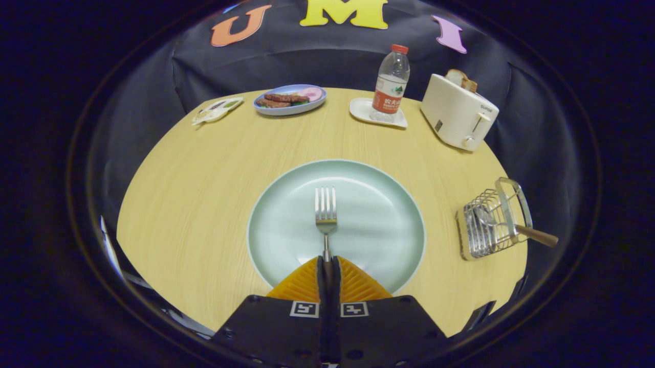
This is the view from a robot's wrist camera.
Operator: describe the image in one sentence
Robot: A gripper holds a fork over a pale green plate on a round wooden table, with a bottle, a toaster, a wire basket and a dish of food around it.
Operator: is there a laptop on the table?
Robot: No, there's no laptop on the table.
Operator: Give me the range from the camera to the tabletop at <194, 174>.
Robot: About 9.4in
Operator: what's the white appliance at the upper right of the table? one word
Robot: Toaster
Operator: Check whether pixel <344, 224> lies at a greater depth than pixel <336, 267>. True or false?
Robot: True
